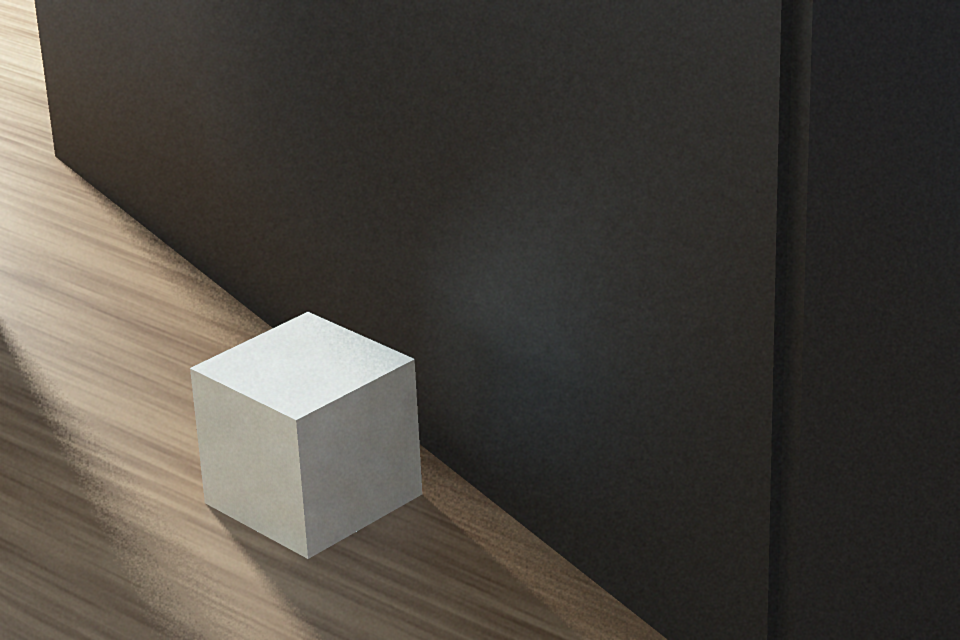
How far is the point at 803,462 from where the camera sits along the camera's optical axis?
599 millimetres

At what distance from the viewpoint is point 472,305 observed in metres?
0.718

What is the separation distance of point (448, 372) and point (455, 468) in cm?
3.5

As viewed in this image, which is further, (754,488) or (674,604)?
(674,604)

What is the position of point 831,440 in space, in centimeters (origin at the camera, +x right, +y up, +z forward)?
(9.0, -3.1, 60.2)

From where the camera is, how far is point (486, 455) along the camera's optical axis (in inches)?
29.08

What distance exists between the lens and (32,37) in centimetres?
113.3

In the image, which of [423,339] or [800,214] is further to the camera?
[423,339]

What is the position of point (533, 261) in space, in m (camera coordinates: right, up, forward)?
(0.015, 0.017, 0.678)

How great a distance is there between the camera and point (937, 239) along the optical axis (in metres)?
0.595

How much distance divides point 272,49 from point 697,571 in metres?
0.249

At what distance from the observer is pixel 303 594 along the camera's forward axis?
0.702 meters

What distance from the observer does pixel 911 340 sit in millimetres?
605

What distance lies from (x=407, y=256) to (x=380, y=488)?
7.4cm

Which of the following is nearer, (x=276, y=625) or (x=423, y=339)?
(x=276, y=625)

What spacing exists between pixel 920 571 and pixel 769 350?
0.310ft

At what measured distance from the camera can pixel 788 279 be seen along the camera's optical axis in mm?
580
